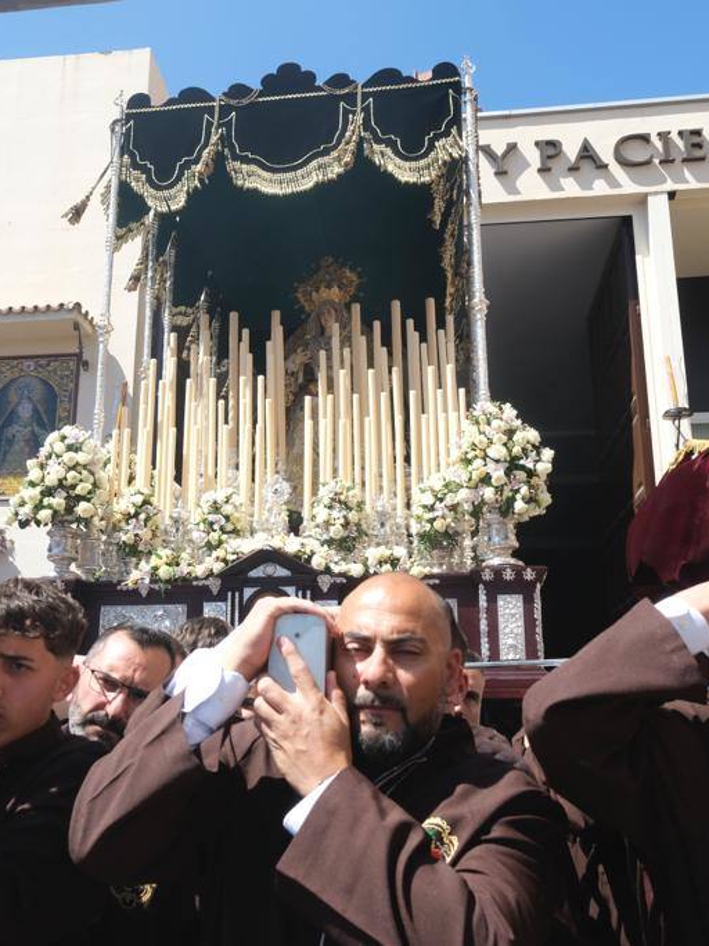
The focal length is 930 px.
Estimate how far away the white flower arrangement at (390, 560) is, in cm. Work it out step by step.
Opposite edges: (365, 562), (410, 557)
Real size: about 29.5 cm
Size in the image = sqrt((410 - 365)^2 + (562 - 557)^2) = 45 px
Distance from the camera = focal length * real size / size in the image = 930 * 29.5 / 45 = 609.7 cm
